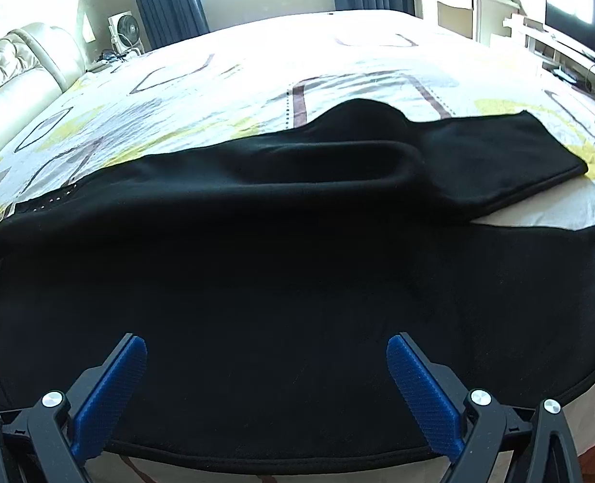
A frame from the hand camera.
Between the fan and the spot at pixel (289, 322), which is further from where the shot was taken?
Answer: the fan
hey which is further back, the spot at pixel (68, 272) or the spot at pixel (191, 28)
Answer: the spot at pixel (191, 28)
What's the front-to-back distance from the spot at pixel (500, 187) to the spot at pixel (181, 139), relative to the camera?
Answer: approximately 14.8 centimetres
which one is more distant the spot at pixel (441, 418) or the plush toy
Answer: not in frame
